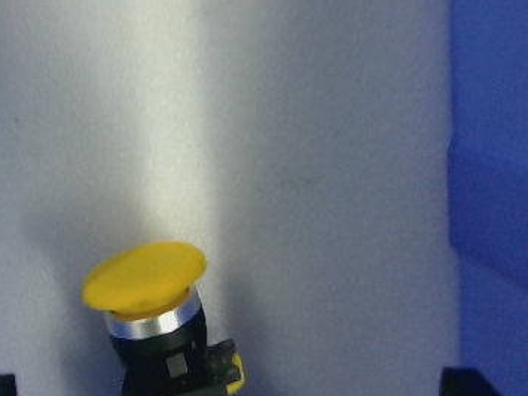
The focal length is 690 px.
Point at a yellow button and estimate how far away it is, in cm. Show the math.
Location: (149, 288)
Endpoints: (85, 302), (206, 262)
Span in the image = √((206 - 85)² + (302 - 262)²) = 127 px
Physical span ≈ 4.0 cm
Depth = focal length · physical span / span in the image = 690 · 4.0 / 127 = 21.7 cm
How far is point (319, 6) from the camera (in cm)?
21.8
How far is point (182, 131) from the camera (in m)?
0.223
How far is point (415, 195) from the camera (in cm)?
22.4
